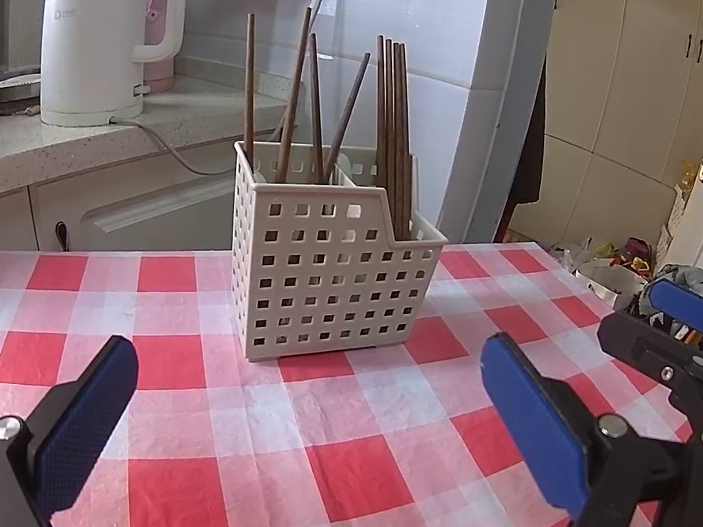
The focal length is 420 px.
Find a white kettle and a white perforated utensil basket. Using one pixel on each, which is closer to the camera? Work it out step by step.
White kettle: pixel (94, 49), depth: about 43.7 cm
White perforated utensil basket: pixel (324, 277), depth: about 28.5 cm
Depths: 28.5 < 43.7
Closer: white perforated utensil basket
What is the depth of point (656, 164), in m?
1.641
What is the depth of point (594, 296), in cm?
46.6
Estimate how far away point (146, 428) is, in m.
0.236
